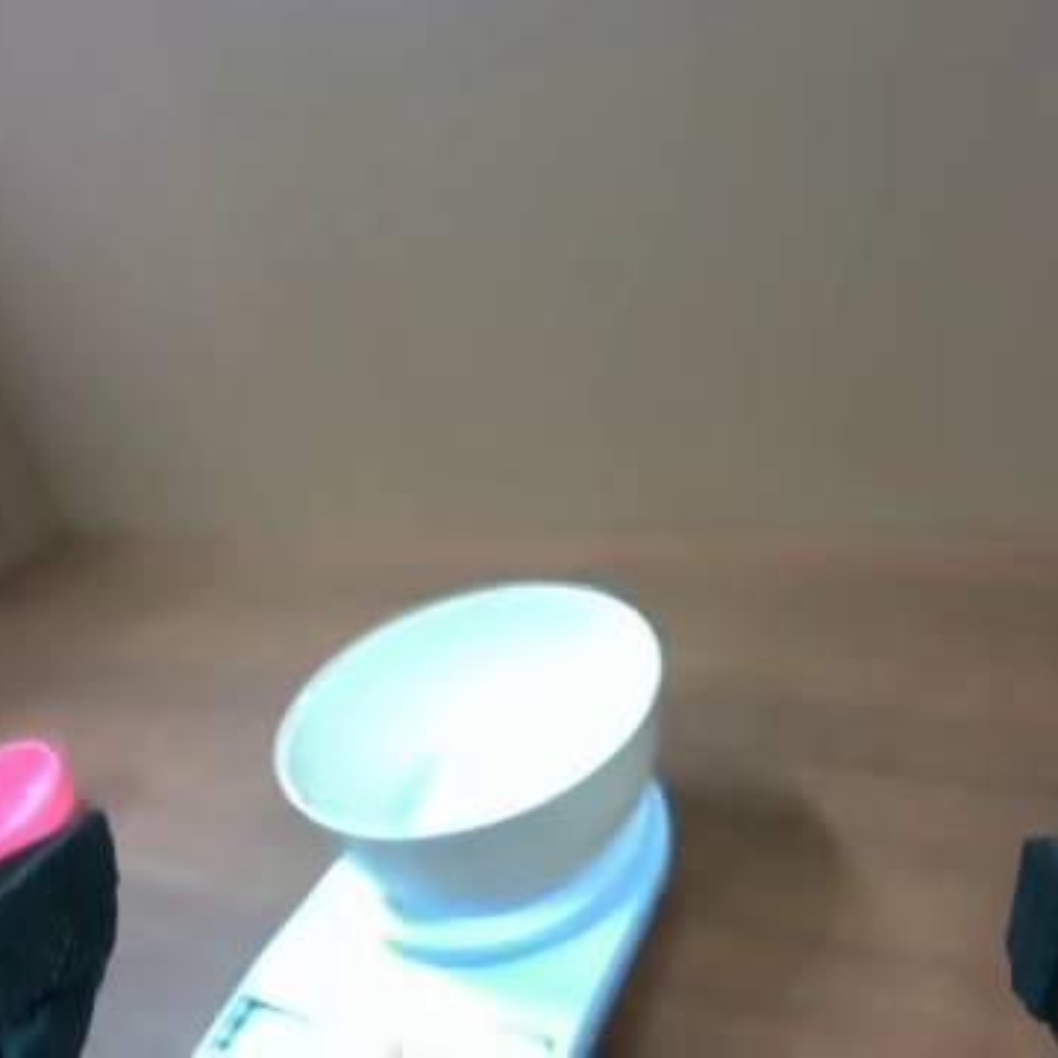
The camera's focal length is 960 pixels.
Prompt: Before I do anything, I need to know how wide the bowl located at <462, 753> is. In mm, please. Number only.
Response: 164

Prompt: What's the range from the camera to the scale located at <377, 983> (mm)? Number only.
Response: 383

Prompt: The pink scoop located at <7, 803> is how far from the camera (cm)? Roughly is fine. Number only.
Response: 57

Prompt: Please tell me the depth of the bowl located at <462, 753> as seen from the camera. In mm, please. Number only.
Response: 473

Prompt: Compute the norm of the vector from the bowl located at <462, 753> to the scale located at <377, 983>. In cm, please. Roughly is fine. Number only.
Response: 12

